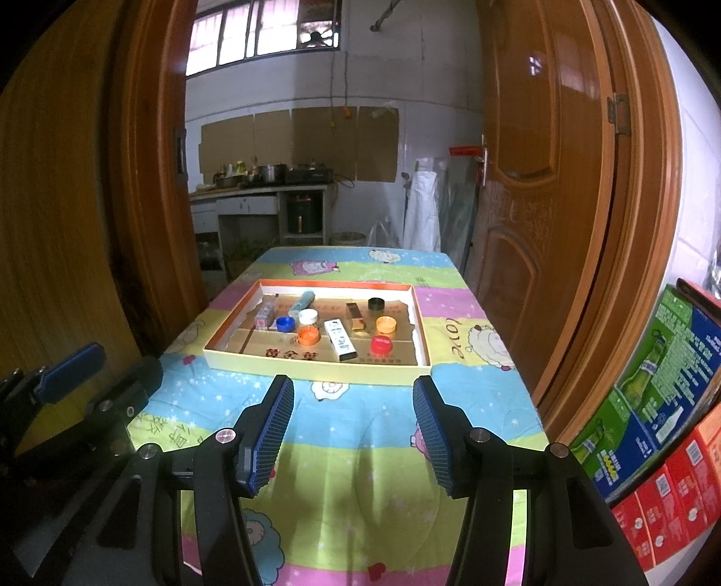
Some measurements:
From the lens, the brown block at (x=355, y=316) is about 0.422 m away.
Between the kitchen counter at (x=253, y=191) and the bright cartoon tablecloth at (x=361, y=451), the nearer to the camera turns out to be the bright cartoon tablecloth.
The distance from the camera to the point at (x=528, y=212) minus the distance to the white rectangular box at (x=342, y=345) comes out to 0.327 m.
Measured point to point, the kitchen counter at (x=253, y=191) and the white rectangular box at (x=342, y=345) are 1.722 m apart.
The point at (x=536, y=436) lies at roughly 0.249 m from the camera.
